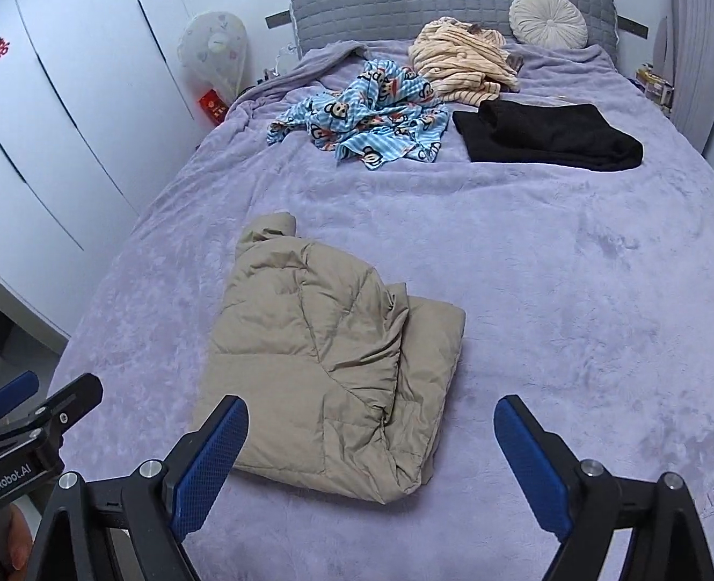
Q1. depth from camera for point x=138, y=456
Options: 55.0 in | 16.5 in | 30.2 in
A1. 16.5 in

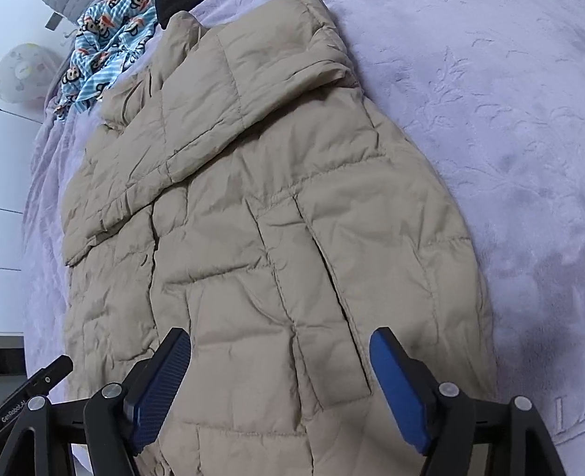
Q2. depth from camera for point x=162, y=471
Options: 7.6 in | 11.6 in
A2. 7.6 in

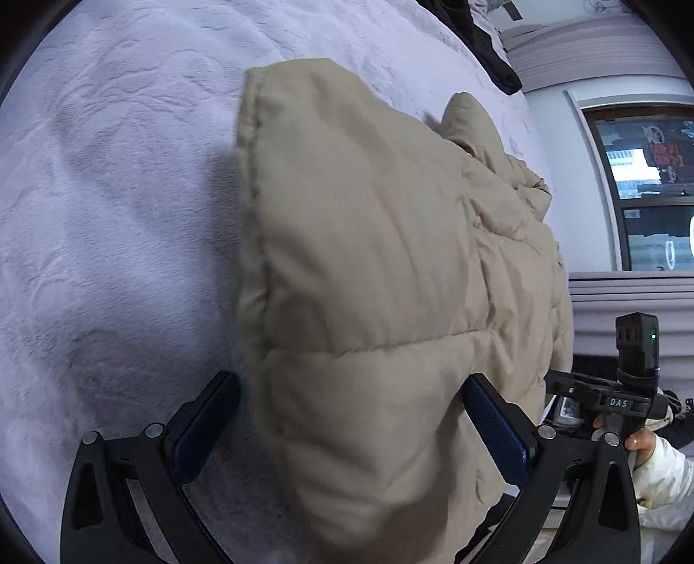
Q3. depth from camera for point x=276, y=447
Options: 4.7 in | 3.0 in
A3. 3.0 in

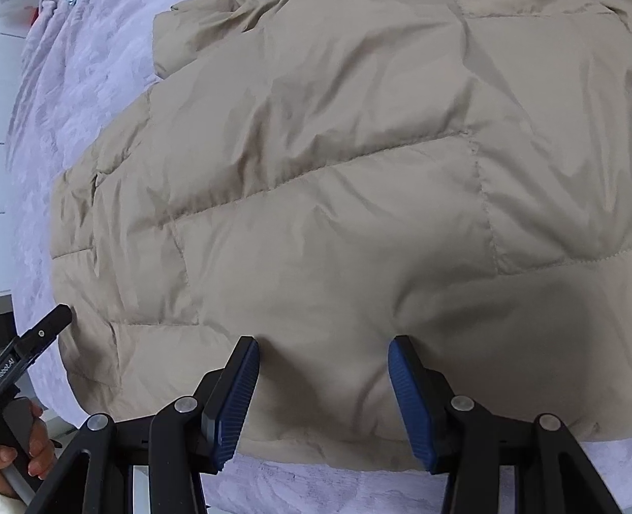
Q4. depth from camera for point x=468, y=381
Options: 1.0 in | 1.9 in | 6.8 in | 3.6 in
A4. 3.6 in

